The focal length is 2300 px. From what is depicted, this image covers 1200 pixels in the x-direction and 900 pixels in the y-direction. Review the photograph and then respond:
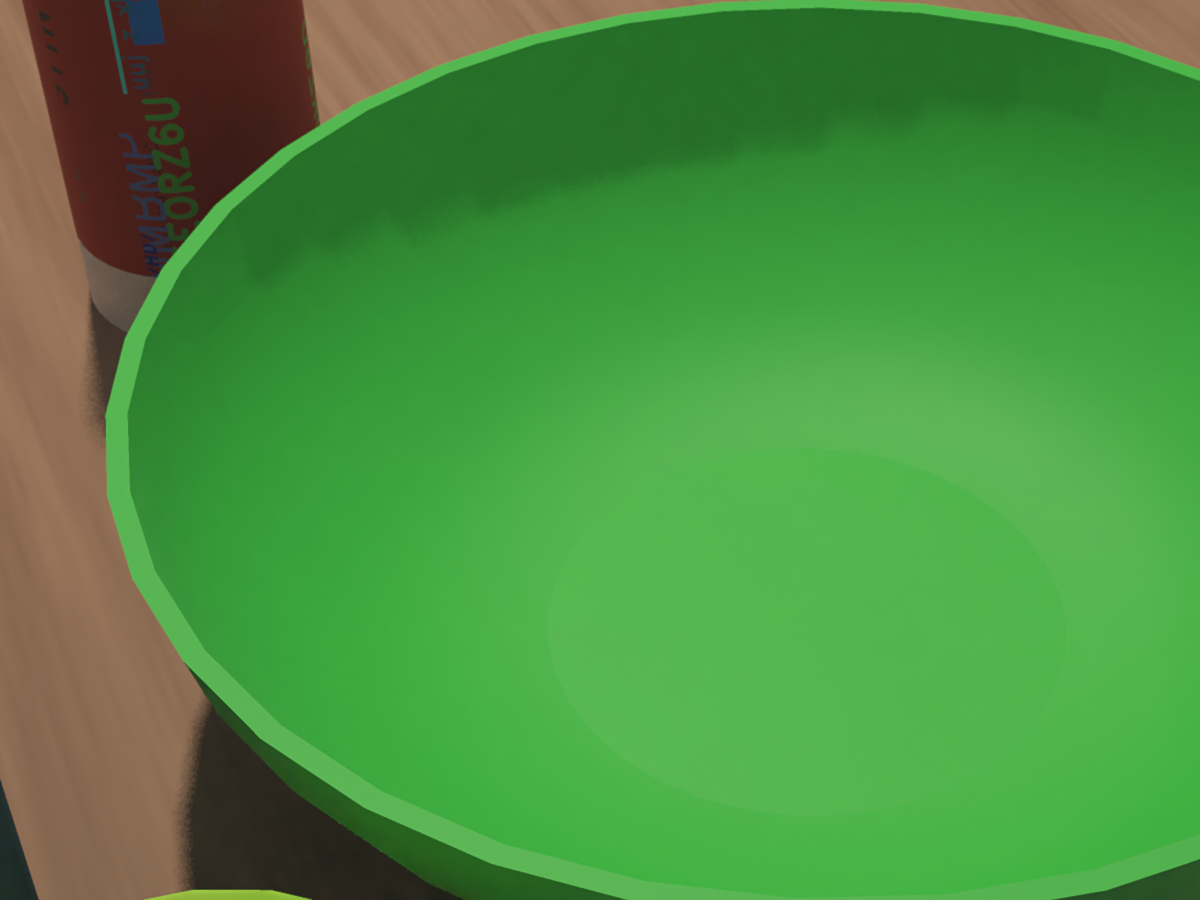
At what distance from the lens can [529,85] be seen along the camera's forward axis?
38.8 centimetres

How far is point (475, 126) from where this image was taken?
15.20 inches

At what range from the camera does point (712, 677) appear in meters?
0.345

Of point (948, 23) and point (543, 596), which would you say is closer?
point (543, 596)

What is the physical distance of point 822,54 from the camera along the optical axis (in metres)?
0.395

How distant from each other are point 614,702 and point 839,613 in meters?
0.039

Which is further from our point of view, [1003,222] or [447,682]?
[1003,222]

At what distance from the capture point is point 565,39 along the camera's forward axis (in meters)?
0.387

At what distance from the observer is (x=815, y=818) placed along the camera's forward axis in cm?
32.3

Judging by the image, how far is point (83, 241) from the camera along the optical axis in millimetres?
416

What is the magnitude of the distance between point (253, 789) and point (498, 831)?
45 millimetres

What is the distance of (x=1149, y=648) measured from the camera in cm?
34.3

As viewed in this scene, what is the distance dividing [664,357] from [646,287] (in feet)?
0.042

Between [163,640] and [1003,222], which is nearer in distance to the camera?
[163,640]

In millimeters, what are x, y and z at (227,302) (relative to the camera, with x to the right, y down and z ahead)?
(-57, -23, 352)

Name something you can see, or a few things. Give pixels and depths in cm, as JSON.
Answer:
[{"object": "bowl", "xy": [705, 461], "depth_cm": 38.2}]

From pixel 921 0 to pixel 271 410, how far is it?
211mm

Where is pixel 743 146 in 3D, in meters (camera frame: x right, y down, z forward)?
(0.025, -0.053, 0.400)
